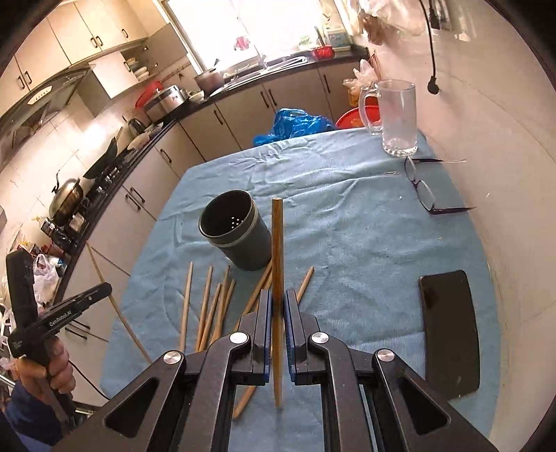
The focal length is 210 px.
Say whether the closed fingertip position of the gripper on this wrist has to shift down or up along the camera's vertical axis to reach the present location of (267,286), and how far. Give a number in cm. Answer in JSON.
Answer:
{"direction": "down", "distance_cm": 2.9}

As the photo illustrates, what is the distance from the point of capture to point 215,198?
295 millimetres

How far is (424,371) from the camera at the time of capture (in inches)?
6.28

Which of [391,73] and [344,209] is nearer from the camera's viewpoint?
[344,209]

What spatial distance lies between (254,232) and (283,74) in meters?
1.260

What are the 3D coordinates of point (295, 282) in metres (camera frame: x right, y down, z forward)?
(0.029, 0.058, 0.290)

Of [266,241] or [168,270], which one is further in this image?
[168,270]

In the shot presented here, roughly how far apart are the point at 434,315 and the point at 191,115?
1705 millimetres

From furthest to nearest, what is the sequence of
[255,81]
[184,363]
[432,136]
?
[255,81]
[432,136]
[184,363]

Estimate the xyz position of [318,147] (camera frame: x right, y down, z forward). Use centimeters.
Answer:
(10.5, -21.9, 46.2)

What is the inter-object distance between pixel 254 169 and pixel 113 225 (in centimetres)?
87.6

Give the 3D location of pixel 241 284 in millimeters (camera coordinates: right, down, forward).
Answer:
(-50, 67, 319)

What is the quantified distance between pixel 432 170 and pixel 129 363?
2.255ft

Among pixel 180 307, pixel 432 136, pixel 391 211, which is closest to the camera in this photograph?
pixel 391 211

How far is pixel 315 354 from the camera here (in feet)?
0.242

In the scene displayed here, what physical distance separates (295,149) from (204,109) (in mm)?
1188

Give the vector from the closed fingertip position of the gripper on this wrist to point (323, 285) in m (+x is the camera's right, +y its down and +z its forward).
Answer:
(0.063, 0.023, 0.144)

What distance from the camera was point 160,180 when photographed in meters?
1.206

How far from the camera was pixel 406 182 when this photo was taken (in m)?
0.317

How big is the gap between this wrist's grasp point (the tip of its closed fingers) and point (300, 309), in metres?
0.148

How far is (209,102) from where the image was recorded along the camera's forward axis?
3.988 feet

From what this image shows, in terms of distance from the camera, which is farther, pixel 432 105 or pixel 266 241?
pixel 432 105

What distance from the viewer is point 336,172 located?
0.386 meters

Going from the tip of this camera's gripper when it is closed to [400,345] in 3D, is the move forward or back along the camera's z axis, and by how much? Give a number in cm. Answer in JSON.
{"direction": "forward", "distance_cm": 6.2}

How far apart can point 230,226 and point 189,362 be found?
25.8 cm

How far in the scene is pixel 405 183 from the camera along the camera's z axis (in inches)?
12.47

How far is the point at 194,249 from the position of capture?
1.320ft
